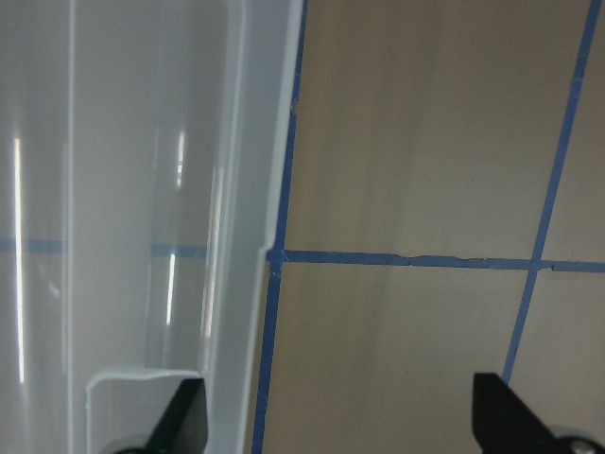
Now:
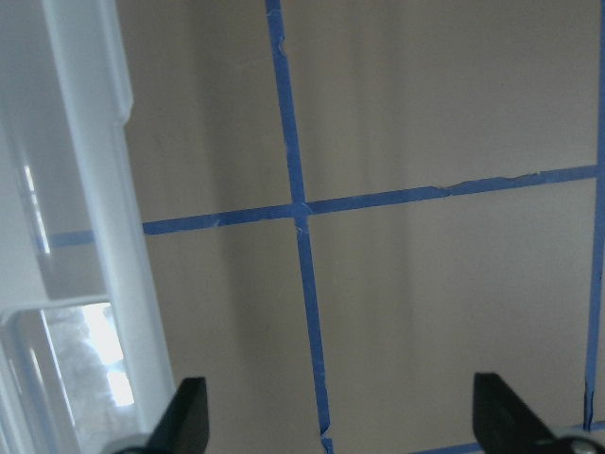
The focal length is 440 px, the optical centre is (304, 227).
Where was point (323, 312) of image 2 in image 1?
[278, 351]
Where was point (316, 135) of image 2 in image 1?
[306, 192]
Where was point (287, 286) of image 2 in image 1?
[250, 322]
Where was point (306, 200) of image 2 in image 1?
[285, 247]
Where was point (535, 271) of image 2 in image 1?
[465, 341]
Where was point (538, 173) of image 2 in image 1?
[484, 259]
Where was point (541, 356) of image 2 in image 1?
[455, 413]
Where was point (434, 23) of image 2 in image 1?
[427, 117]
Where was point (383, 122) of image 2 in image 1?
[367, 192]
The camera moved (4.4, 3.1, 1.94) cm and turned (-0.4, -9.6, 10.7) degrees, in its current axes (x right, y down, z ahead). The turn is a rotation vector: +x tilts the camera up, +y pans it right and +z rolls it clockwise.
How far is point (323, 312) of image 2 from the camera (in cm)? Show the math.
Match in image 1: (278, 351)
Lens distortion: small
Corrected for the turn = (278, 351) rotated by (0.4, 9.6, -10.7) degrees = (375, 345)
Disparity in x = 375 − 323 = 52 px
Pixels from centre = 375 − 304 = 71 px
Depth = (focal length × move right − pixels from centre × move ahead) / disparity = (440 × 4.4 − 71 × 1.94) / 52 = (1936 − 137.74) / 52 = 1798.26 / 52 = 34.6 cm
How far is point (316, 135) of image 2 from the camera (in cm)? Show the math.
Match in image 1: (306, 192)
Lens distortion: small
Corrected for the turn = (306, 192) rotated by (0.4, 9.6, -10.7) degrees = (373, 182)
Disparity in x = 373 − 316 = 57 px
Pixels from centre = 373 − 304 = 69 px
Depth = (focal length × move right − pixels from centre × move ahead) / disparity = (440 × 4.4 − 69 × 1.94) / 57 = (1936 − 133.86) / 57 = 1802.14 / 57 = 31.6 cm
